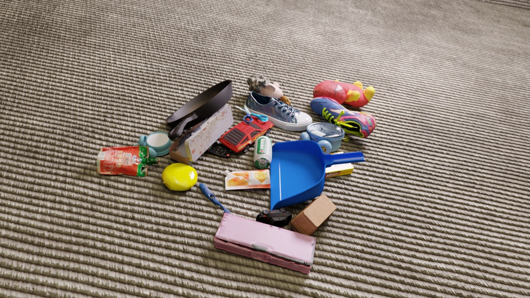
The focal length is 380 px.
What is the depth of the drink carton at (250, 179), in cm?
103.9
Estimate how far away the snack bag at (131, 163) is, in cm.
101.6
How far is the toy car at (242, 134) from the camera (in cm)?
116.8
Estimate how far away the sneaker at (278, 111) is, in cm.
125.1
